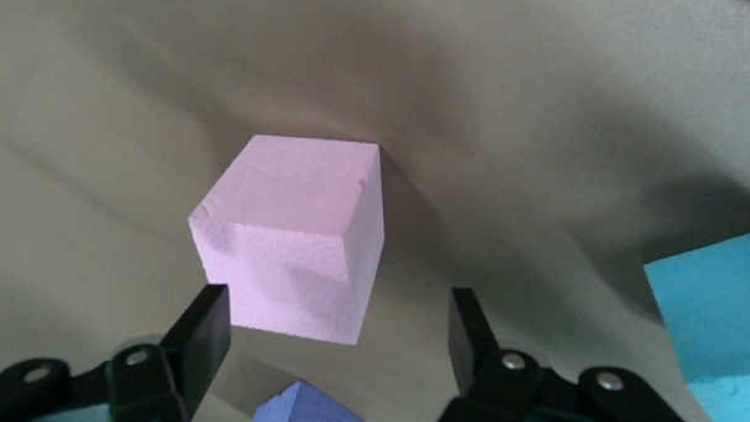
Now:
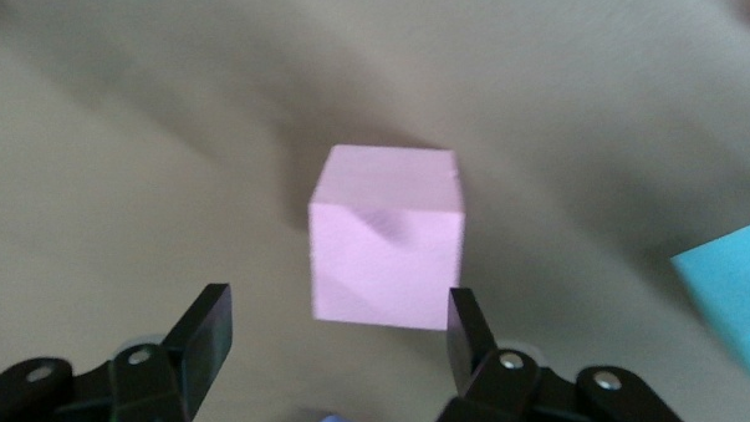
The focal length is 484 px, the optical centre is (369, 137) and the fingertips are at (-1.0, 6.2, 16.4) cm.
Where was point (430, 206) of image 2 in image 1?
[317, 226]
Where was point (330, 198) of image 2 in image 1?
[212, 212]
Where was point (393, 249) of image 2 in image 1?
[281, 266]
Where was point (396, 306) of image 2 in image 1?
[294, 319]
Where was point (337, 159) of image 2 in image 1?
[245, 157]
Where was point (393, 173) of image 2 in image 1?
[297, 177]
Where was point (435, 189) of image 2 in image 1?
[333, 202]
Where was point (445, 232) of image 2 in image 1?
[331, 254]
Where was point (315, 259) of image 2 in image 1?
[205, 269]
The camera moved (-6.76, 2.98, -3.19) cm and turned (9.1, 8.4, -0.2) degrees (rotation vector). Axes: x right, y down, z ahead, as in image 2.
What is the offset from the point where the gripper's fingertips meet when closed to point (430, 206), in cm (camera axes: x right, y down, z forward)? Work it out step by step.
In image 1: (317, 226)
Lens distortion: small
Without the rotation = (317, 226) rotated by (-9.1, -8.4, 0.2) degrees = (239, 312)
Shift in x = 239 - 430 = -191 px
Pixels from centre = 239 - 369 = -130 px
Depth = (focal length × move right - pixels from centre × move ahead) / shift = (484 × (-6.76) - (-130) × (-3.19)) / (-191) = (-3271.84 - 414.7) / (-191) = -3686.54 / (-191) = 19.3 cm
Right of the camera = (x - centre x) × depth / focal length = (430 - 369) × 19.3 / 484 = 2.4 cm
Down from the camera = (y - centre y) × depth / focal length = (206 - 137) × 19.3 / 484 = 2.8 cm
From the fingertips = (right, down, depth) - fingertips = (2.4, 2.8, 19.3) - (-1.0, 6.2, 16.4) = (3.4, -3.4, 2.9) cm
If I closed now, would that point be between the fingertips? no
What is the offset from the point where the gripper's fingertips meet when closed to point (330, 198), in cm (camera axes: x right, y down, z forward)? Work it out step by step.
In image 1: (212, 212)
Lens distortion: small
Without the rotation = (212, 212) rotated by (-9.1, -8.4, 0.2) degrees = (120, 300)
Shift in x = 120 - 330 = -210 px
Pixels from centre = 120 - 369 = -249 px
Depth = (focal length × move right - pixels from centre × move ahead) / shift = (484 × (-6.76) - (-249) × (-3.19)) / (-210) = (-3271.84 - 794.31) / (-210) = -4066.15 / (-210) = 19.4 cm
Right of the camera = (x - centre x) × depth / focal length = (330 - 369) × 19.4 / 484 = -1.6 cm
Down from the camera = (y - centre y) × depth / focal length = (198 - 137) × 19.4 / 484 = 2.4 cm
From the fingertips = (right, down, depth) - fingertips = (-1.6, 2.4, 19.4) - (-1.0, 6.2, 16.4) = (-0.6, -3.8, 3.0) cm
If I closed now, would that point be between the fingertips? no
